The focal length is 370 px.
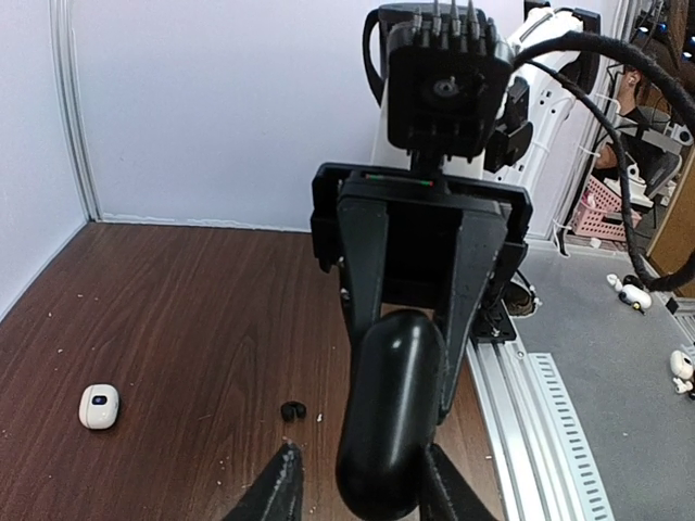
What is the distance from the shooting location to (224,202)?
673 mm

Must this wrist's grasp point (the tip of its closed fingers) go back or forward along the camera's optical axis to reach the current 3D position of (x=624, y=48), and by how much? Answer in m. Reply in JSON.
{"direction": "back", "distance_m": 0.022}

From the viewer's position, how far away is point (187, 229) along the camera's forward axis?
624 mm

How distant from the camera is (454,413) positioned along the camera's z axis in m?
0.38

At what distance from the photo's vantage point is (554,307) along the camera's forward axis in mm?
540

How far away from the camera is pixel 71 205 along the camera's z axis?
1.938 ft

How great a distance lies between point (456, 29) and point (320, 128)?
0.56 m

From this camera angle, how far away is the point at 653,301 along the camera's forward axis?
0.58 meters

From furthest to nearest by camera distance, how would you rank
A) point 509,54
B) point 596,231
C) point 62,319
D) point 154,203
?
point 596,231, point 154,203, point 62,319, point 509,54

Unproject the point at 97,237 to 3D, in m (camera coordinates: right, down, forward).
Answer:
(-0.502, -0.067, 0.582)

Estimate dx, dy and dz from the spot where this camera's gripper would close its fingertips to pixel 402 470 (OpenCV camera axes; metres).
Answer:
(0.010, -0.002, -0.009)

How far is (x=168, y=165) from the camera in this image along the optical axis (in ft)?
2.05

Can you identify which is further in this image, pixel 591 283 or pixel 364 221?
pixel 591 283

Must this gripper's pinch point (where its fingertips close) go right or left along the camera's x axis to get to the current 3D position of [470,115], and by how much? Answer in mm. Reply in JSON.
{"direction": "right", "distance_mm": 34}

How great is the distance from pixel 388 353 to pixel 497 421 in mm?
345

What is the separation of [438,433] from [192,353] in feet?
0.98

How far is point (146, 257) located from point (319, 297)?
311 mm

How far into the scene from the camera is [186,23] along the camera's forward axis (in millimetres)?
473

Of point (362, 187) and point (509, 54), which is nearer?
point (509, 54)

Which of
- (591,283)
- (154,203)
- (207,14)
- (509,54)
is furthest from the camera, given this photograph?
(154,203)

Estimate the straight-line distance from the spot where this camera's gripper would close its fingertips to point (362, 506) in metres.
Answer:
0.01

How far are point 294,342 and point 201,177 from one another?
15.76 inches

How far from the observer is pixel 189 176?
64.0cm

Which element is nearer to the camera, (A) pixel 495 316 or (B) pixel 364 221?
(B) pixel 364 221

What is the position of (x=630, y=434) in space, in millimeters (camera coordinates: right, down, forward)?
(351, 209, 347)

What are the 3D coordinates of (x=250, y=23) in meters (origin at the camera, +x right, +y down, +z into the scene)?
(-0.174, -0.404, 0.484)

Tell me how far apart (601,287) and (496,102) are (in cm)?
67.0
